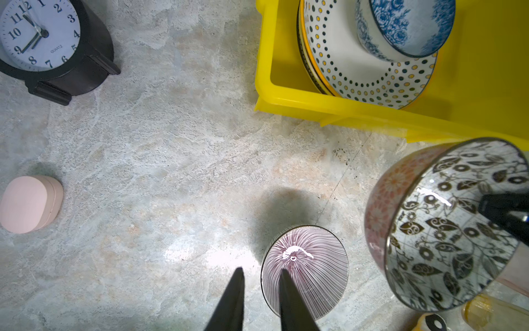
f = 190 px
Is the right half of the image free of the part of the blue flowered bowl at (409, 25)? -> No
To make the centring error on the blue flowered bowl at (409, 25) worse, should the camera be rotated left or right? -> Left
